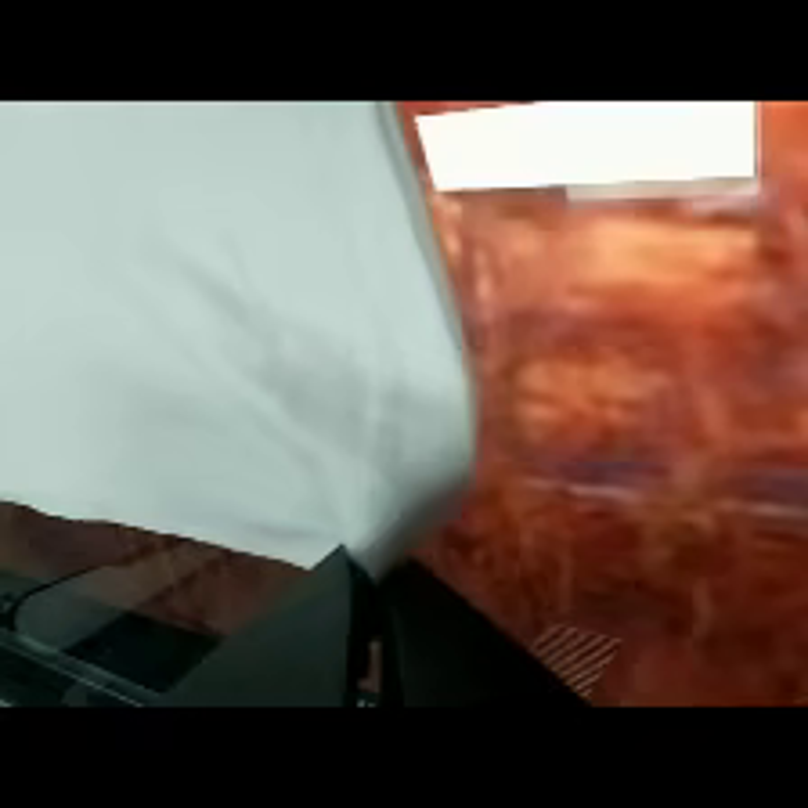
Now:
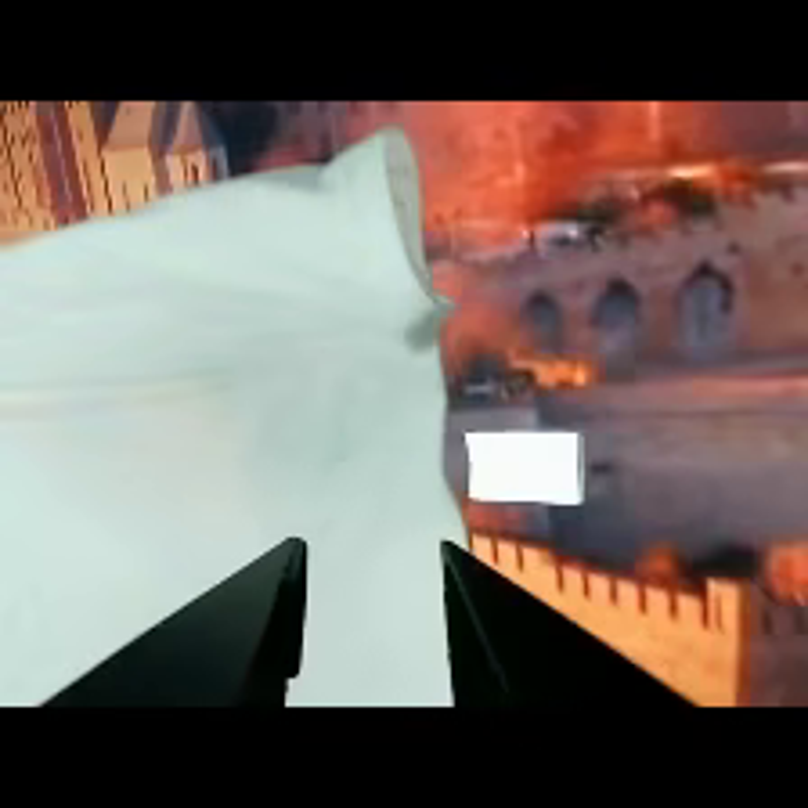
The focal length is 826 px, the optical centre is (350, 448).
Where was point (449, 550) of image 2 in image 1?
on the gripper
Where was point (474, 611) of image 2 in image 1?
on the gripper
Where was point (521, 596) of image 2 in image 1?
on the gripper
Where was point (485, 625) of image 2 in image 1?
on the gripper
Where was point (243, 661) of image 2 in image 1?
on the gripper
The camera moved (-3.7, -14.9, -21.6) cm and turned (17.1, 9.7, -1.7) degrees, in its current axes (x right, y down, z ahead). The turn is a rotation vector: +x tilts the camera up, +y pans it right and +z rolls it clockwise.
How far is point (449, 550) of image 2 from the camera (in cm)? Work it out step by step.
Match in image 1: it moves with the camera, so can't triangulate
Depth by eye ≈ 16.0 cm
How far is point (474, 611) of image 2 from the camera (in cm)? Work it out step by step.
Match in image 1: it moves with the camera, so can't triangulate
Depth by eye ≈ 13.1 cm
